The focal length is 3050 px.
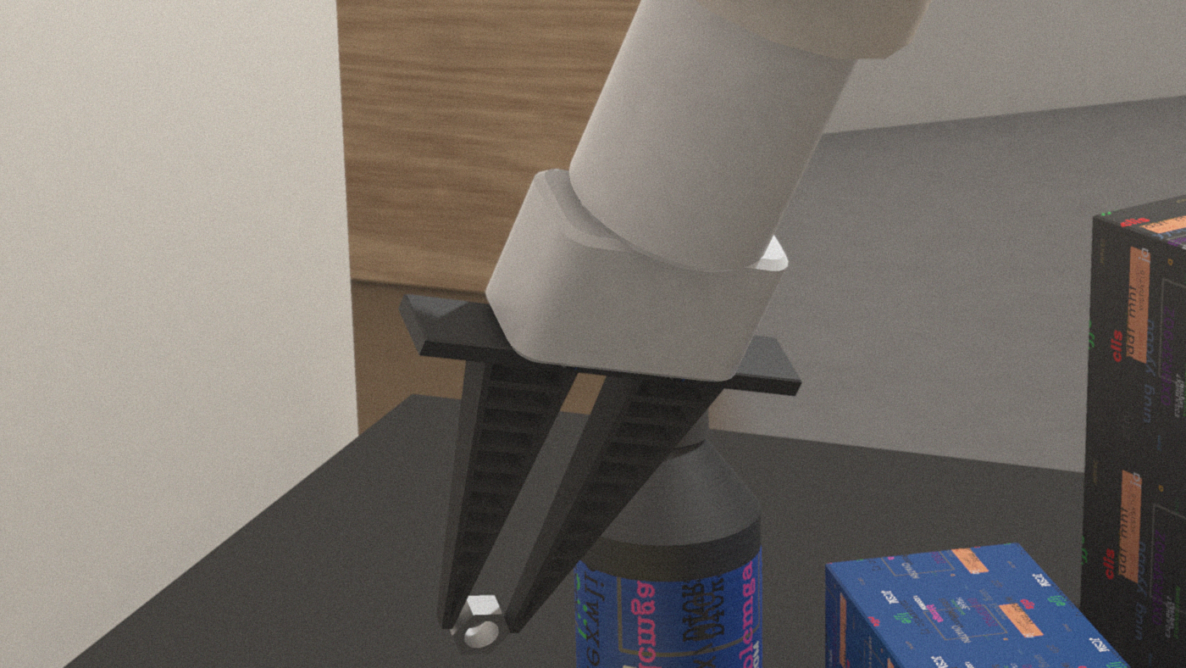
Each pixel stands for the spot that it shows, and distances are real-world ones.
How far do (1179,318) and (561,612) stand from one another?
28.3 cm

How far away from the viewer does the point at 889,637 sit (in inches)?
39.65

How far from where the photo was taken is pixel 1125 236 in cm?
108.4

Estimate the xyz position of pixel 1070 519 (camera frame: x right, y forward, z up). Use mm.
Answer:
(201, 1286, -78)

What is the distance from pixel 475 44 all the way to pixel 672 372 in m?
2.610

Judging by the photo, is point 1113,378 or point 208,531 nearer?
point 1113,378

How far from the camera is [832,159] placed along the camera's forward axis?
402.7 cm

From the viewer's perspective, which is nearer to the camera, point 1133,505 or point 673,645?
point 673,645

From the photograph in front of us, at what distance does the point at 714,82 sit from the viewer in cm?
77.8

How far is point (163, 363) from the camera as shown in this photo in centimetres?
129.4

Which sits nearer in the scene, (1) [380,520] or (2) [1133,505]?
(2) [1133,505]

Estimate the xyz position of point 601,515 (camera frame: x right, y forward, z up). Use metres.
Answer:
(0.003, 0.888, -0.053)

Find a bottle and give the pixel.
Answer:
(676, 570)

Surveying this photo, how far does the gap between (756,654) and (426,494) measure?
0.298 meters

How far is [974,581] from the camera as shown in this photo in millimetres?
1049

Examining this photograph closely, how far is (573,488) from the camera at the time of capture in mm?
881

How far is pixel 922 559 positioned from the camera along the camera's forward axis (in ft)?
3.505

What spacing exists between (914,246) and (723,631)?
2.645 meters
